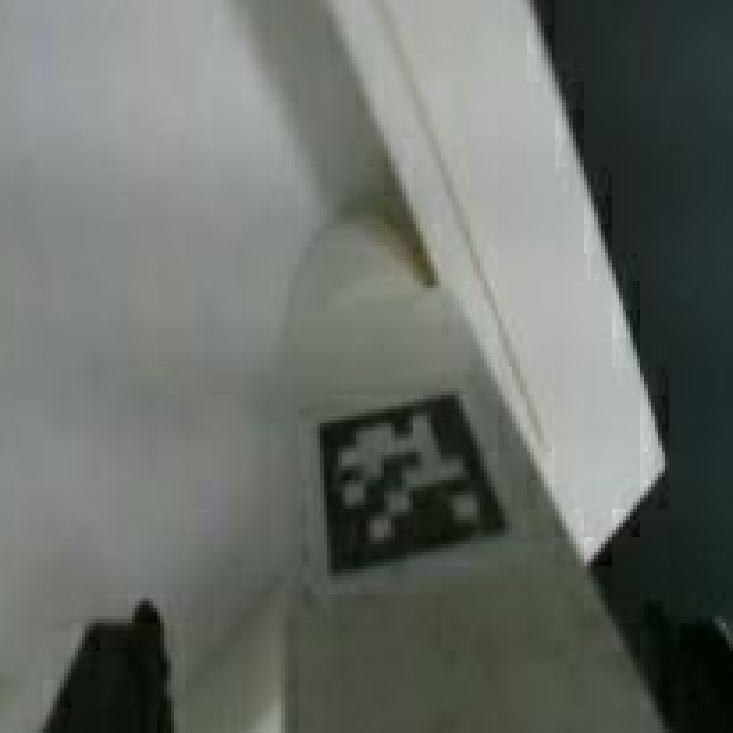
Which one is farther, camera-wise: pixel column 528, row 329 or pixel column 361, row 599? I think pixel column 528, row 329.
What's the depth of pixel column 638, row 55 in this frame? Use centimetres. Looks like 13.1 centimetres.
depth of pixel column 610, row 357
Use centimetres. It's roughly 11.7 centimetres from the lens.
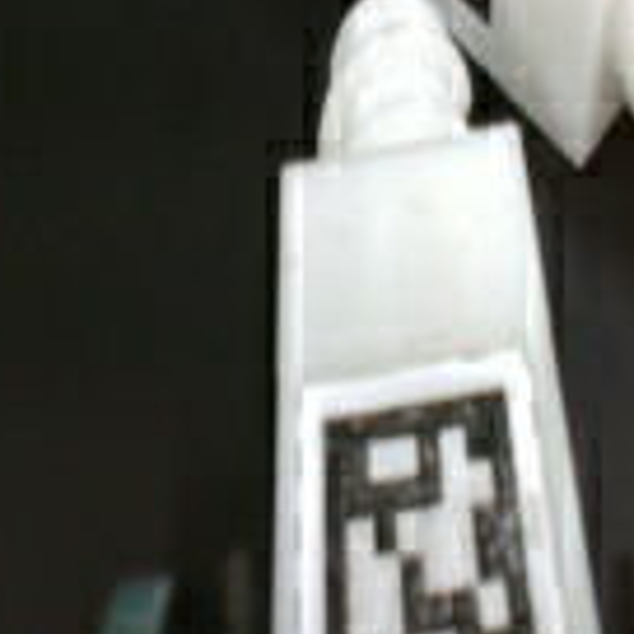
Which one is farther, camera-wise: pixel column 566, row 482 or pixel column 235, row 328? I think pixel column 235, row 328.
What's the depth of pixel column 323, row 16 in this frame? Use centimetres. Looks like 14.9 centimetres.
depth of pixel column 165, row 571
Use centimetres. It's roughly 10.9 centimetres from the lens.
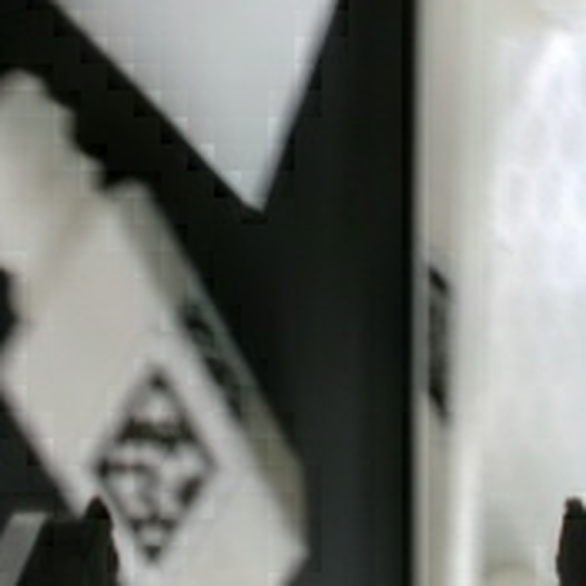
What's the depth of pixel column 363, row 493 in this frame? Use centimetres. Looks like 15.8 centimetres.
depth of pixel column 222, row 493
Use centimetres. It's roughly 12.5 centimetres from the lens.
